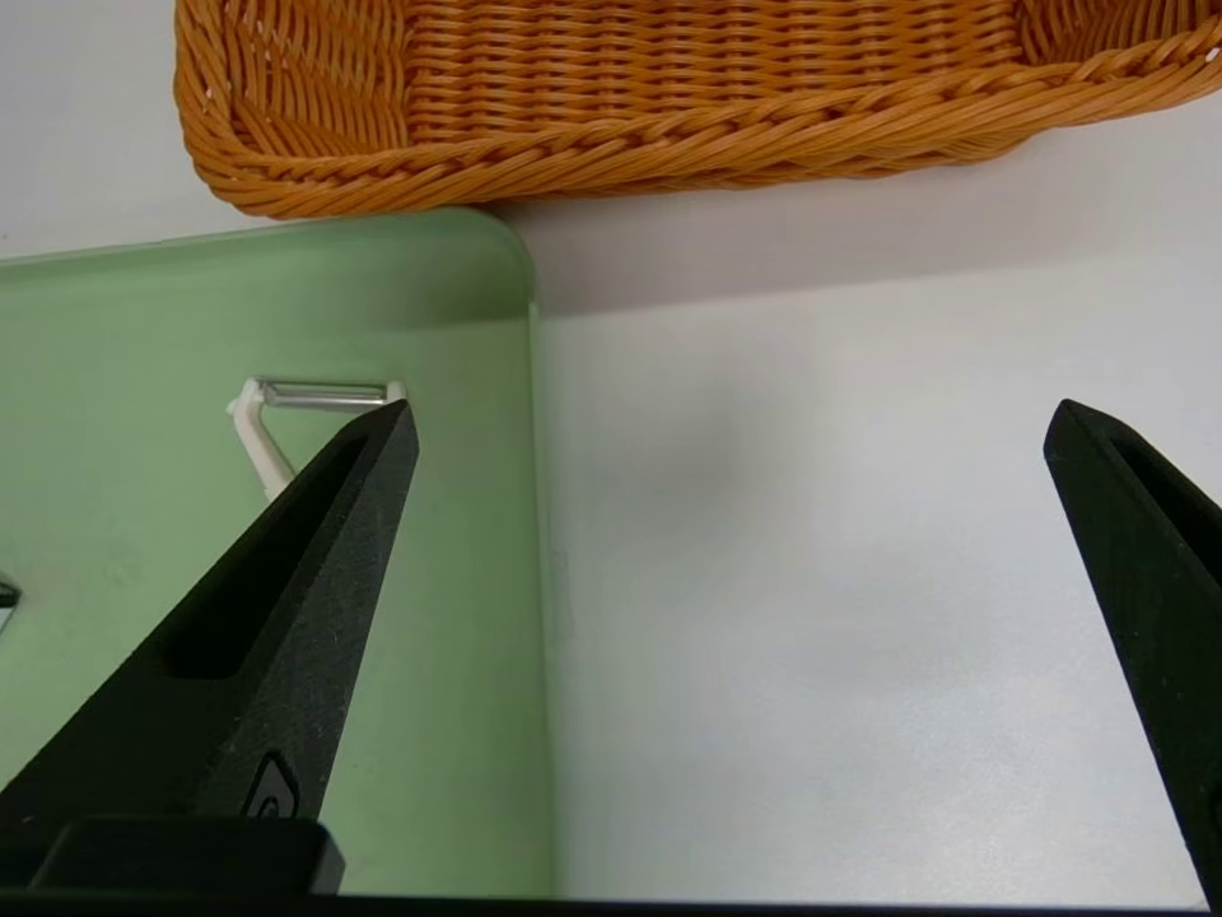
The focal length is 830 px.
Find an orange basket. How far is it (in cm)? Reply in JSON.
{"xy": [702, 116], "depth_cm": 21.3}
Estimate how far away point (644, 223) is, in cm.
30.7
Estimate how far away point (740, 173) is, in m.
0.289
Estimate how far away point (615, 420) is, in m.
0.296
